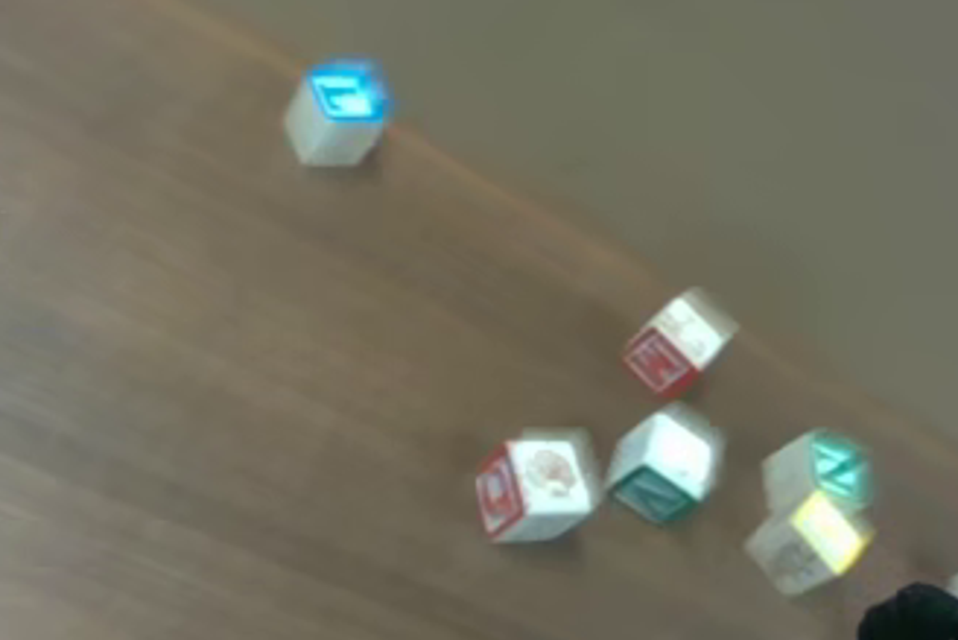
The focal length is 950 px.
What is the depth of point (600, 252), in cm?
49.0
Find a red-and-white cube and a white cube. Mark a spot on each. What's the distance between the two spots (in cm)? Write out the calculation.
Red-and-white cube: at (673, 352), depth: about 43.2 cm
White cube: at (535, 486), depth: about 34.9 cm
Offset across the image: about 8.4 cm
Depth offset = 43.2 - 34.9 = 8.3 cm
Straight-line distance = sqrt(offset across the image^2 + depth offset^2) = sqrt(8.4^2 + 8.3^2) = 11.8 cm
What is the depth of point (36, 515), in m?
0.293
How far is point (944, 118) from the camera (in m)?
0.409
